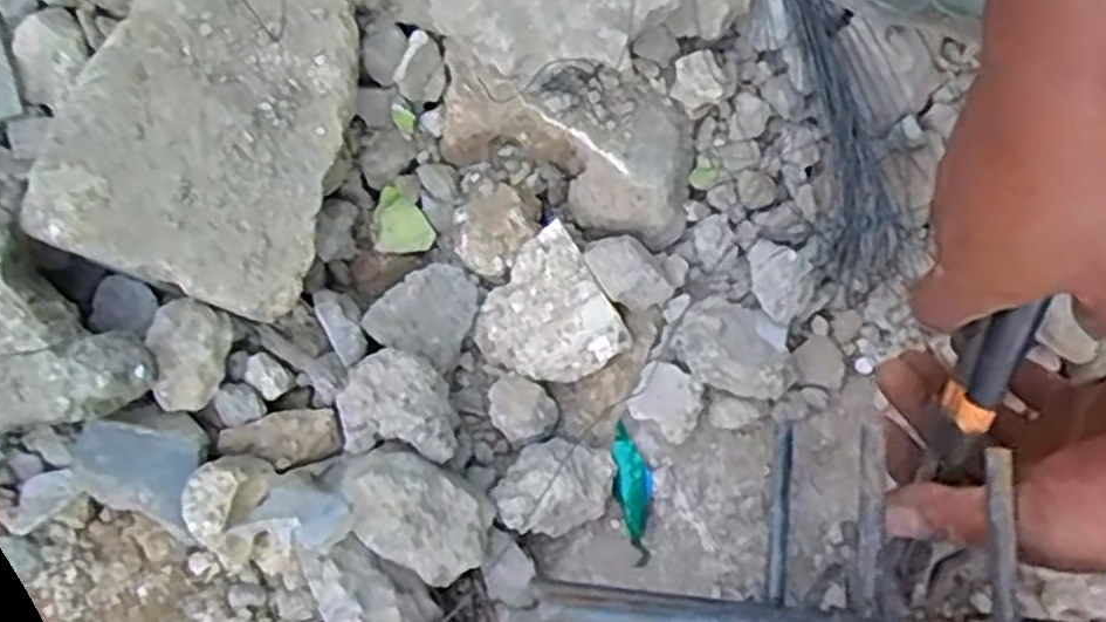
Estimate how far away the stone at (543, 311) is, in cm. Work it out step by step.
Endpoints: (525, 243), (603, 368)
Real span ~ 8.3 cm
Apparent span = sqrt((603 - 525)**2 + (368 - 243)**2) = 147 px
Focal length ~ 910 px
Depth = focal length * real span / apparent span = 910 * 8.3 / 147 = 51.4 cm
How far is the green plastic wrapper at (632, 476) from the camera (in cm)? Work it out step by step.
Endpoints: (624, 425), (633, 544)
Real span ~ 6.4 cm
Apparent span = sqrt((633 - 624)**2 + (544 - 425)**2) = 119 px
Depth = focal length * real span / apparent span = 910 * 6.4 / 119 = 48.9 cm
